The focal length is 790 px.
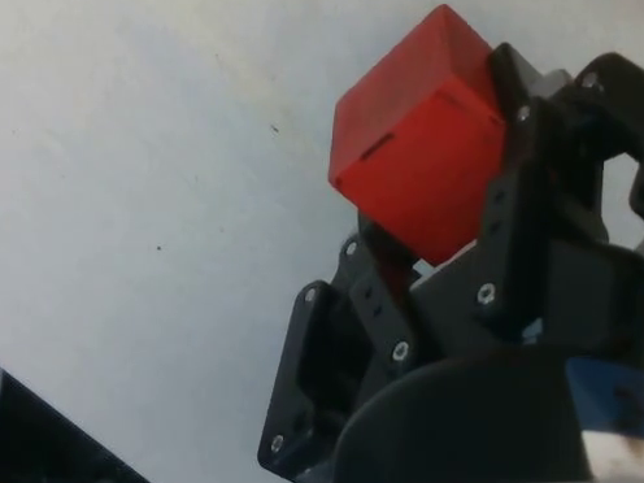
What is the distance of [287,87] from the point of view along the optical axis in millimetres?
377

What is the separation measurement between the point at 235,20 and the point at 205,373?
0.246 m

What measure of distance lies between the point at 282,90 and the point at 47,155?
140 mm

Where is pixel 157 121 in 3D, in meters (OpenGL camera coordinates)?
(-0.083, 0.061, -0.401)

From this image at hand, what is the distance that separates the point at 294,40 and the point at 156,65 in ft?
0.229

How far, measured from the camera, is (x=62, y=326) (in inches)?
20.15

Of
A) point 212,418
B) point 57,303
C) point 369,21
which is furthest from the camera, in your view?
point 212,418

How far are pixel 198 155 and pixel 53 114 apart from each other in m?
0.076

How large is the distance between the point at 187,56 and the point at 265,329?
17.9 cm

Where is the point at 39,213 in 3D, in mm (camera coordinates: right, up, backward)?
(-161, 16, -454)

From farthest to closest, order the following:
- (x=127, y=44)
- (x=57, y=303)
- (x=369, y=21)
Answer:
(x=57, y=303)
(x=127, y=44)
(x=369, y=21)

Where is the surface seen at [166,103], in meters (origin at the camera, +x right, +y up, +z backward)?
(-0.077, 0.069, -0.394)

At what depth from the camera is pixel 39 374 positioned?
54.6 cm

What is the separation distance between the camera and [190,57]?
37.6cm

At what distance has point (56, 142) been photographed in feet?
1.379

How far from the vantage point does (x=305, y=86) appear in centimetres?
37.5

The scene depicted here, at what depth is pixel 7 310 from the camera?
0.511 metres

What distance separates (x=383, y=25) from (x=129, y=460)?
393 mm

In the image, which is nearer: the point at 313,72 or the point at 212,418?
the point at 313,72

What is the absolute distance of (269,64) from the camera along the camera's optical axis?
37.1 cm

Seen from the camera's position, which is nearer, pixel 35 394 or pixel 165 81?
pixel 165 81

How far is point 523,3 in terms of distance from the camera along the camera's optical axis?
33.5 centimetres

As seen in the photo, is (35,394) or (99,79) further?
(35,394)
